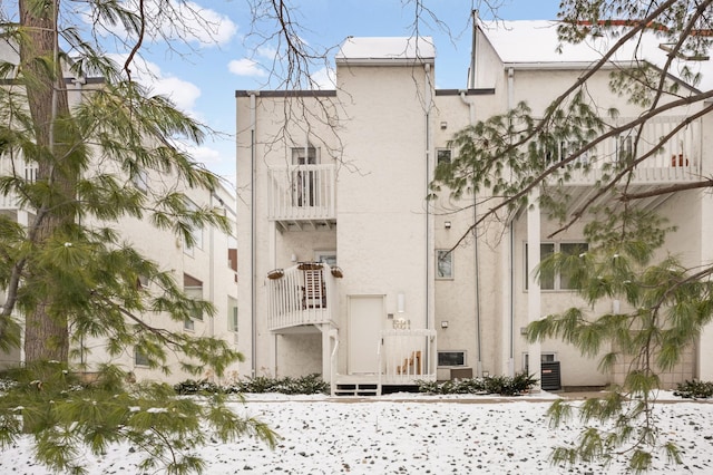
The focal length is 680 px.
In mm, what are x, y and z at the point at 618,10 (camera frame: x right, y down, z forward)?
(2825, -2441, 7324)

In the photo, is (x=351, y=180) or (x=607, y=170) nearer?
(x=607, y=170)

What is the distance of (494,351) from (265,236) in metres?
5.83

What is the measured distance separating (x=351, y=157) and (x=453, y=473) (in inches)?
330

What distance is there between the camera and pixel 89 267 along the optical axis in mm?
4352

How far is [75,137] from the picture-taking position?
471cm

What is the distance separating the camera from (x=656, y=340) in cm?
575

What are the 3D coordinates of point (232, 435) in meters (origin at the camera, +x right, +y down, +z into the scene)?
(-0.90, 1.44, 4.95)

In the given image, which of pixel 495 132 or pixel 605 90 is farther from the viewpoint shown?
pixel 605 90

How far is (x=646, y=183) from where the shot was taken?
13.3m

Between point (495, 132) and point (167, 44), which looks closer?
point (167, 44)

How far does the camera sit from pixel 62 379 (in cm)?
521

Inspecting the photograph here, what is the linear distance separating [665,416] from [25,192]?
901 centimetres

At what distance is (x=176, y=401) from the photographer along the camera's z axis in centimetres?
491

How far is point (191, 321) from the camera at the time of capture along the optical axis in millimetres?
6520

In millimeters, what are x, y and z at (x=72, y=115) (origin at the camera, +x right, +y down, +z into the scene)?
(-2066, -889, 4957)

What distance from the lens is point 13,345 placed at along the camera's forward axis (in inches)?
178

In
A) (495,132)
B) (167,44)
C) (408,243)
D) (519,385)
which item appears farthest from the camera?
(408,243)

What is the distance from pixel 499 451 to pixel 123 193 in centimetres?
599

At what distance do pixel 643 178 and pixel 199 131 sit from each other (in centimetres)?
1057

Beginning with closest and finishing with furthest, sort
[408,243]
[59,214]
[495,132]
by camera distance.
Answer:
[59,214]
[495,132]
[408,243]

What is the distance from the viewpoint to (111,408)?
4320mm

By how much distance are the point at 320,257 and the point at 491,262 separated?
13.1 ft
